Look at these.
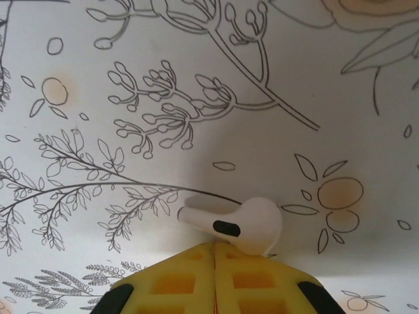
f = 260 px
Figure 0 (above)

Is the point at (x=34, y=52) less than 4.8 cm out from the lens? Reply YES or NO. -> NO
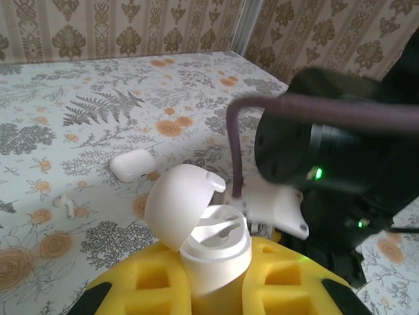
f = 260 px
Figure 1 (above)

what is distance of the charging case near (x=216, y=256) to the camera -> Roughly 6.5 cm from the viewpoint.
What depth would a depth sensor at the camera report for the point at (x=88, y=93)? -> Its depth is about 46.3 cm.
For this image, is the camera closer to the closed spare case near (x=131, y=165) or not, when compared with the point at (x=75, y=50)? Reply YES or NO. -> YES
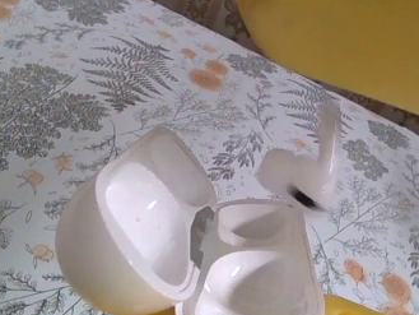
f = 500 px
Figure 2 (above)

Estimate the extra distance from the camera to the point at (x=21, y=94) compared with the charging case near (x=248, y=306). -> 36.8 cm, approximately.
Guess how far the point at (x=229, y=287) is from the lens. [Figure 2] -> 7.8 cm or so.
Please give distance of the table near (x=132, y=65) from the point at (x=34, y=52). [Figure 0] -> That's roughly 3.2 cm.
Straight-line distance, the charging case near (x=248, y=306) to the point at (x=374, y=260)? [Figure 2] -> roughly 38.9 cm
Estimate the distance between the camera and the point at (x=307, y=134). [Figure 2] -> About 55.8 cm.
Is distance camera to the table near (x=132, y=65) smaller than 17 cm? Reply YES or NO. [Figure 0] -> YES
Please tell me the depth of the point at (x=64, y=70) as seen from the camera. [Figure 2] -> It's 49.2 cm away.
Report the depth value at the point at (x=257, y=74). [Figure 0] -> I'd say 6.8 cm.
